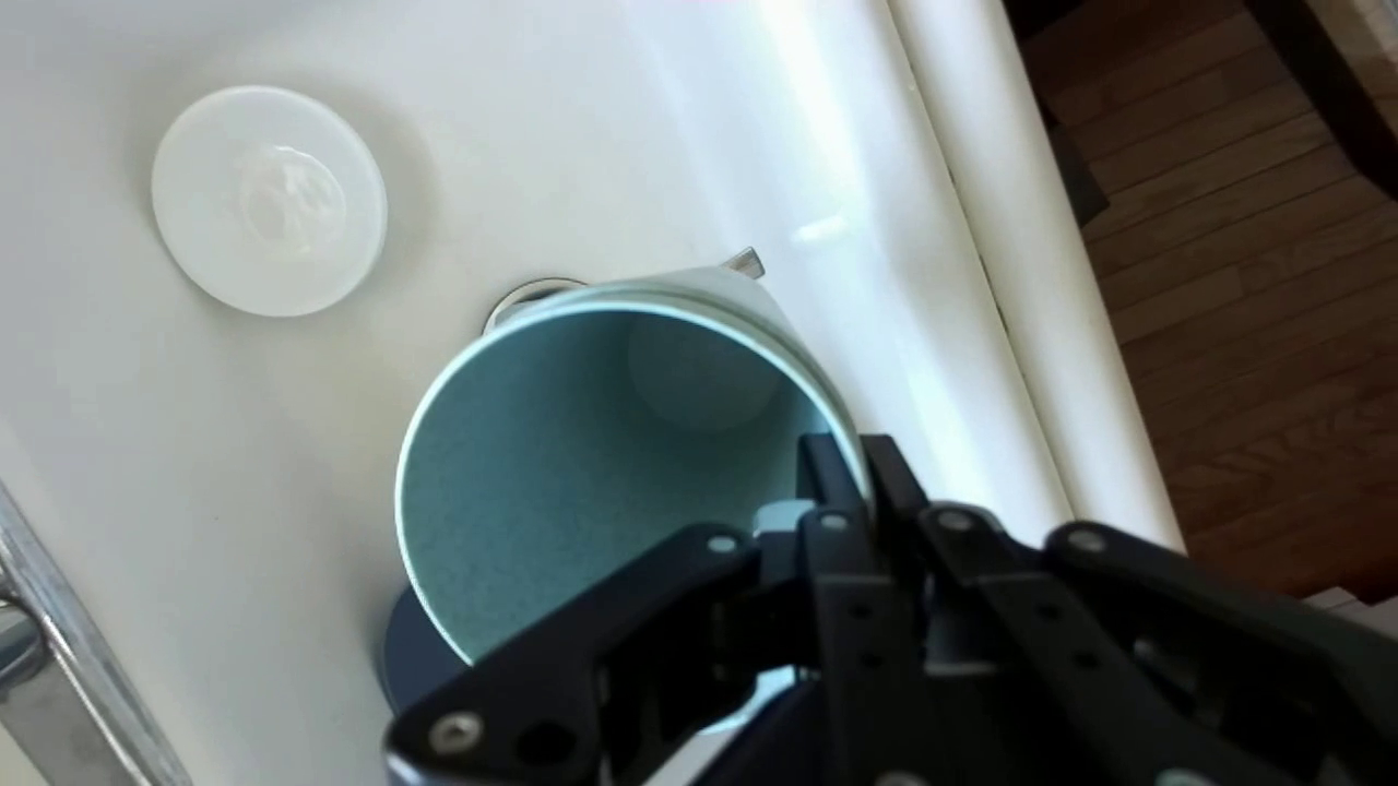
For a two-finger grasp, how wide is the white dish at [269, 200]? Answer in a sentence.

It's about 140 mm across.

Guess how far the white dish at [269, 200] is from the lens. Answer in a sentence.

It's 506 mm away.

